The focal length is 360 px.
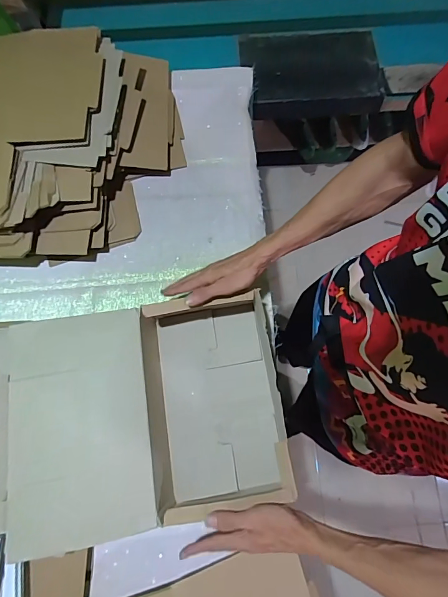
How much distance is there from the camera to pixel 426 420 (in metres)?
0.347

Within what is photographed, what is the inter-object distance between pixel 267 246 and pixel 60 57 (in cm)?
56.9

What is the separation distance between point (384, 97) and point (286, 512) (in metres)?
1.027

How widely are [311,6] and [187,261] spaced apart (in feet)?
3.130

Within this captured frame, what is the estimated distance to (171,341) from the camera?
2.248 ft

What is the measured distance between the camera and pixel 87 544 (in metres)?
0.519

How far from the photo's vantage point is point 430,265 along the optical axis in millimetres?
275

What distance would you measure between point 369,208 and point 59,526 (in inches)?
23.35

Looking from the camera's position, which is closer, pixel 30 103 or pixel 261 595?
pixel 30 103

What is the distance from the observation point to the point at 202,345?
27.03 inches

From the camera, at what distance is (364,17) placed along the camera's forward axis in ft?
3.367

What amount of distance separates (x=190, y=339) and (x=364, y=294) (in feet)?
1.224

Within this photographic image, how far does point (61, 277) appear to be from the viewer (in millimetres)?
751

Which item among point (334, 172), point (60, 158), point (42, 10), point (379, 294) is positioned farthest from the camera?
point (334, 172)

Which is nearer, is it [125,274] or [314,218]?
[314,218]

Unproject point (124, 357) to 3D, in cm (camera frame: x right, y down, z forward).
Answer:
(-15.5, 9.1, 59.3)

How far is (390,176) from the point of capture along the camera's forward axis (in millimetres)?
421

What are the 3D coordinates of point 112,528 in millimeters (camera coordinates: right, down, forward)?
(-151, 311, 529)

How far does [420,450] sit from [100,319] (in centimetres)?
47.5

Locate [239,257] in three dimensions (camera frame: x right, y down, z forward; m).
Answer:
(0.025, -0.065, 0.562)

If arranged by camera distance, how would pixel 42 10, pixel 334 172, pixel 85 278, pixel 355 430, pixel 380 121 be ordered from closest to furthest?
pixel 355 430
pixel 85 278
pixel 42 10
pixel 380 121
pixel 334 172

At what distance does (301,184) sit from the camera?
1614 mm

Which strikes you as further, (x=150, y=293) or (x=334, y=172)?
(x=334, y=172)
